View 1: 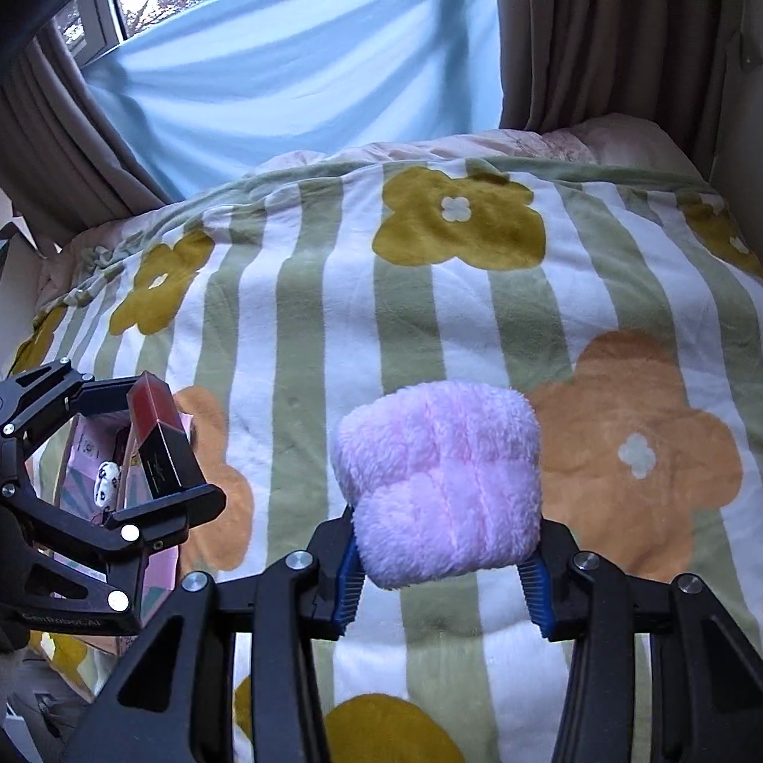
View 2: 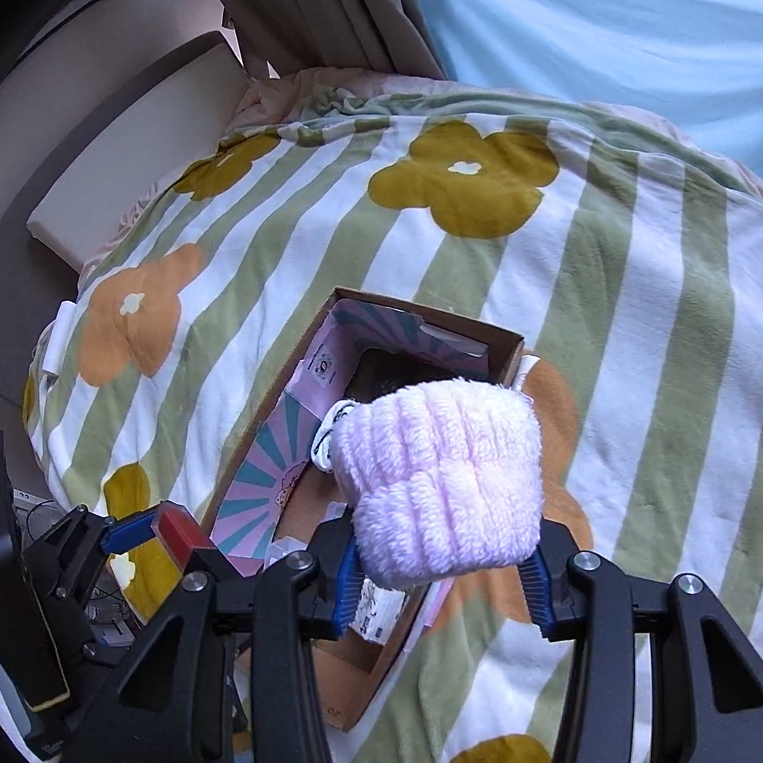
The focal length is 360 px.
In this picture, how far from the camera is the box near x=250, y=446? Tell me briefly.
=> The depth is 25.4cm.
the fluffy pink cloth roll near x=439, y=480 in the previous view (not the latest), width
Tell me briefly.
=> About 5.5cm.
